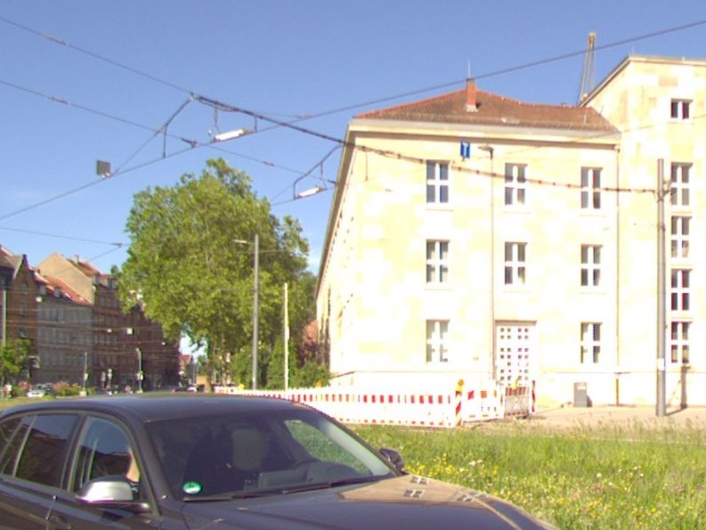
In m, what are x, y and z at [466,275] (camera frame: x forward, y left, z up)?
(39.80, -5.18, -0.48)

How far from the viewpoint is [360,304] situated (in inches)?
1547

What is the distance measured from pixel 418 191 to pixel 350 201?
4775 millimetres

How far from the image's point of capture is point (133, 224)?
213 ft

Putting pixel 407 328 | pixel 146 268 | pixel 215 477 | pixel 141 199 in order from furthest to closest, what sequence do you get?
pixel 141 199 → pixel 146 268 → pixel 407 328 → pixel 215 477

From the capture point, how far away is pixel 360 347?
39.1 m

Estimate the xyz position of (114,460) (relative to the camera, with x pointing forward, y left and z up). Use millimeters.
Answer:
(5114, 1341, -1079)

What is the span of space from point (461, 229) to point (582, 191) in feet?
20.0

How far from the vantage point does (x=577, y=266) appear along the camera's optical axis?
1579 inches

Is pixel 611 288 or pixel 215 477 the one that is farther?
pixel 611 288

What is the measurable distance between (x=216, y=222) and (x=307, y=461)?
61.5m

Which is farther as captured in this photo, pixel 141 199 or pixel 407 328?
pixel 141 199

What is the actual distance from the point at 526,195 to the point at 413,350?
8664mm

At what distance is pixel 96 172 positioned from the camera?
63.9ft

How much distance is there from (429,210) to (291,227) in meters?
29.5

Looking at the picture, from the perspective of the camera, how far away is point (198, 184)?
6738 centimetres

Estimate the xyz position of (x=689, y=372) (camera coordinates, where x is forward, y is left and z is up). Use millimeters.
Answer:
(38256, -15093, -4608)

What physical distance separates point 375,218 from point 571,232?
9.05 metres

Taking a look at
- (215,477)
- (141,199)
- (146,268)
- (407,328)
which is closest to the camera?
(215,477)

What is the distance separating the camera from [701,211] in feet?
129

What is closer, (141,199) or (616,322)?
(616,322)

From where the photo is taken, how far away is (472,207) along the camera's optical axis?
40186 millimetres

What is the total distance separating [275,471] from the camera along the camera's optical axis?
556 centimetres
